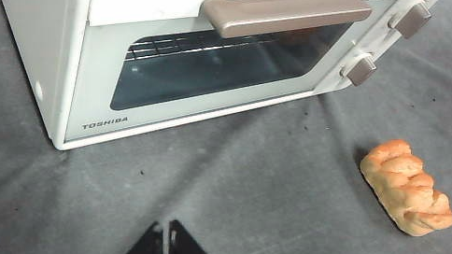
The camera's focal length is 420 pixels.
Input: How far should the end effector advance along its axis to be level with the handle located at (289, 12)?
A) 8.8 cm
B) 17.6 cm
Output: B
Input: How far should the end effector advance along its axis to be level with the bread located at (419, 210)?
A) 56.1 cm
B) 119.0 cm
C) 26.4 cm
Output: C
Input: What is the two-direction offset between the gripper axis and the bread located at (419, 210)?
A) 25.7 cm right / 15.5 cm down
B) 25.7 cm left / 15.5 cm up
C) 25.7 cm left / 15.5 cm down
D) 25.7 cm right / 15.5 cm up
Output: A
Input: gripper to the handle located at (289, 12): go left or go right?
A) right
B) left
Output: A
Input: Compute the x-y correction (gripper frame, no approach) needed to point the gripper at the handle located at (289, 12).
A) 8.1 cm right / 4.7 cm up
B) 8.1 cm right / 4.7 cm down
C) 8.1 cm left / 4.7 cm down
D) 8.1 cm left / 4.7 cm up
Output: A
